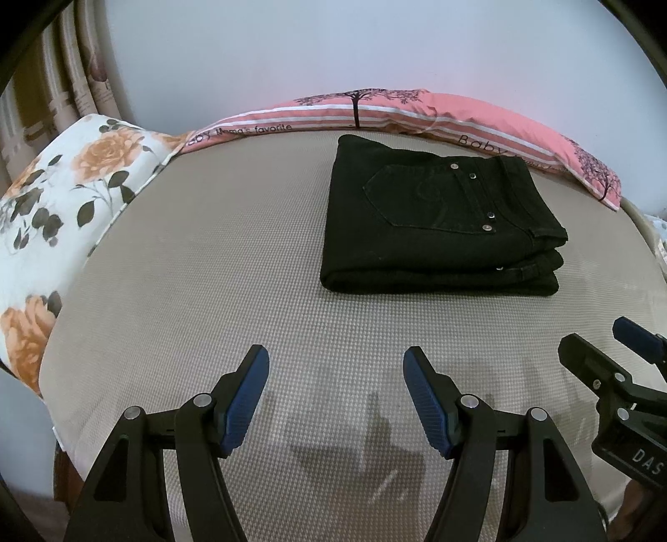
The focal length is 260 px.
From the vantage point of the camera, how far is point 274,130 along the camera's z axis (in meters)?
0.42

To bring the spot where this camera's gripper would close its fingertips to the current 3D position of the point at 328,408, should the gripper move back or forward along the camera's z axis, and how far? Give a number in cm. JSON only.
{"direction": "forward", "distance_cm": 3.6}

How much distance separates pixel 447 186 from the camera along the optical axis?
25.5 centimetres

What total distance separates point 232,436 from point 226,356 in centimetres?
13.8

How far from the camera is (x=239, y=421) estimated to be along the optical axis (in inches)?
2.93

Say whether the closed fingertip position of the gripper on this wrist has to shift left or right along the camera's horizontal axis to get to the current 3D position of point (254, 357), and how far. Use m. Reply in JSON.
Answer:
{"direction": "left", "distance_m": 0.034}

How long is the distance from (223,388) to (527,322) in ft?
0.82

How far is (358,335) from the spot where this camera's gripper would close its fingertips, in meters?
0.07

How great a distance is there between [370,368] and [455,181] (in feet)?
0.73

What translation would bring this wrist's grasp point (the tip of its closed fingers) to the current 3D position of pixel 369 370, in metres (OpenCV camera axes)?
(0.026, 0.032, 0.051)

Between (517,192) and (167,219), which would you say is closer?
(517,192)

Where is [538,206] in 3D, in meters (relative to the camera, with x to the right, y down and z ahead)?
(0.227, -0.082, 0.210)

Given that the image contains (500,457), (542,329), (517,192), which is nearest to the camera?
(500,457)

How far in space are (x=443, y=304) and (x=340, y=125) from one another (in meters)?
0.37

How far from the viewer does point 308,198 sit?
0.30m

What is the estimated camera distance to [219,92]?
516 mm

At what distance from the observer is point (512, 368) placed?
169 millimetres

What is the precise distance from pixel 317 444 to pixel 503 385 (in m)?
0.15

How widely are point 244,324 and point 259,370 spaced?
0.12 meters

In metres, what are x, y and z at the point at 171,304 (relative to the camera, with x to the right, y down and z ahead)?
(-0.166, 0.025, 0.223)

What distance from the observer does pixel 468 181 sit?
0.827 feet

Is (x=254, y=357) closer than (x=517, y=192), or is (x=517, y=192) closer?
(x=254, y=357)

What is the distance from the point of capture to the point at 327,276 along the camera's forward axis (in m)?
0.20

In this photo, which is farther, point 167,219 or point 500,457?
point 167,219

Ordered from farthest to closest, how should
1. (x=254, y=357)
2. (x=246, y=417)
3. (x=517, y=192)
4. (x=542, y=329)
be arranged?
(x=517, y=192), (x=542, y=329), (x=254, y=357), (x=246, y=417)

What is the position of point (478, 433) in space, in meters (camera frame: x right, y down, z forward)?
(0.044, 0.046, 0.058)

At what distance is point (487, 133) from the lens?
0.33 m
